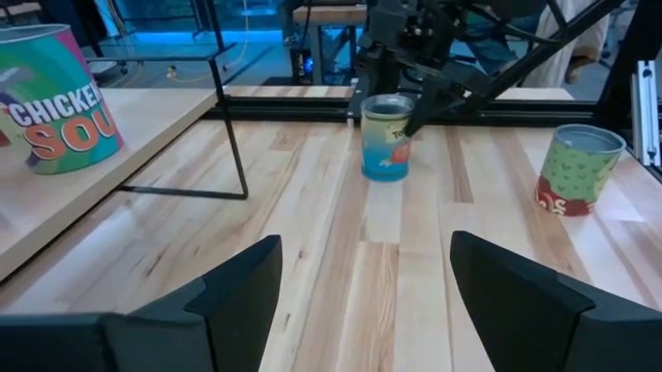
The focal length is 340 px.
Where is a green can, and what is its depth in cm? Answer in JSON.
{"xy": [575, 169], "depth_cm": 35.4}
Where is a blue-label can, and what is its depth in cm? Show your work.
Location: (388, 137)
Endpoints: (387, 94), (387, 181)
Size in pixels = 181 - 94 = 87 px
Physical size ~ 11.4 cm
Distance from the camera = focal length * physical size / size in pixels = 340 * 11.4 / 87 = 44.6 cm
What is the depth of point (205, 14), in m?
4.184
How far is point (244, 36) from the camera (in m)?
4.077
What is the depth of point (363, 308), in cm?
30.3
